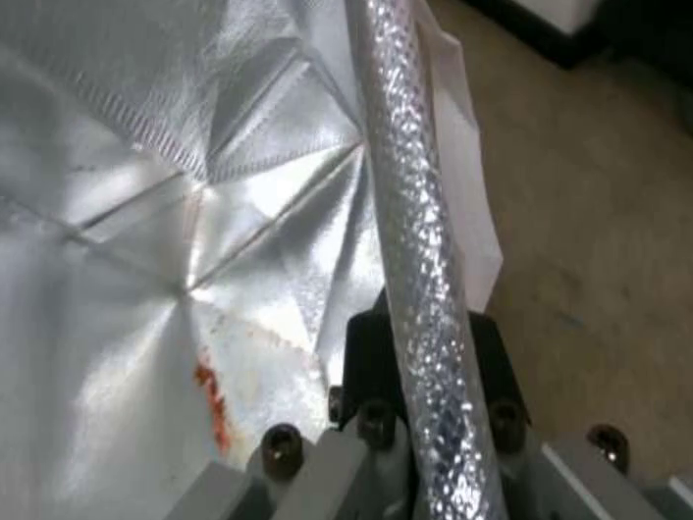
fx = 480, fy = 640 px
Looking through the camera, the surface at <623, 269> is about 643 mm away.
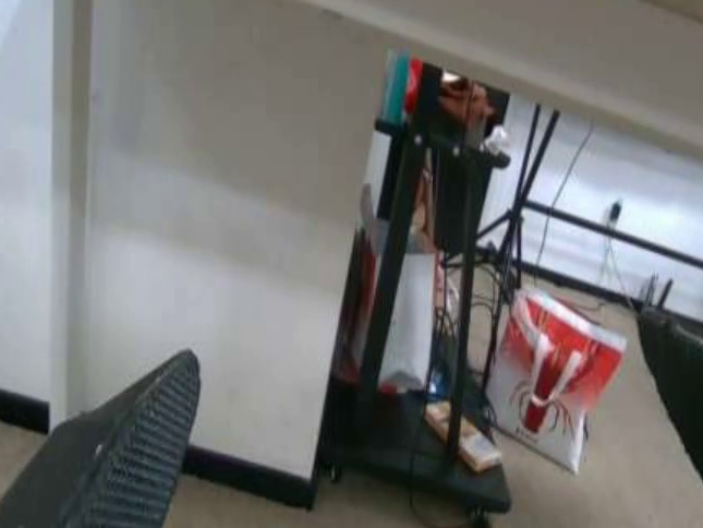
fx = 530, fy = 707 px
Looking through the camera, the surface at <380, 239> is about 1124 mm away.
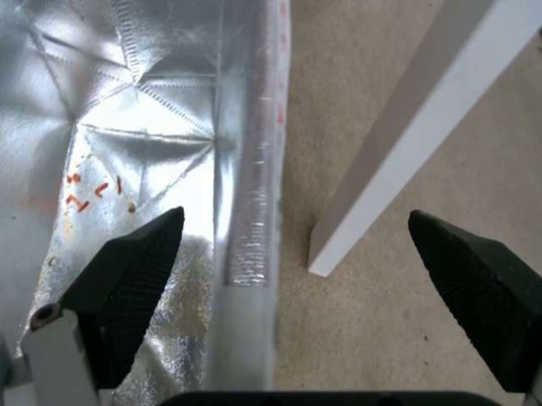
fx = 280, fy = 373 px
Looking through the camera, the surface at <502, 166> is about 468 mm away.
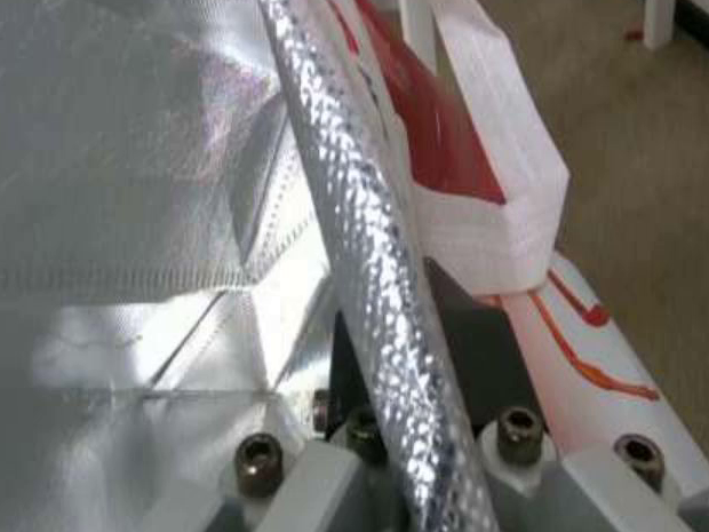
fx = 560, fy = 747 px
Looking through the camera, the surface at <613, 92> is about 1088 mm away.
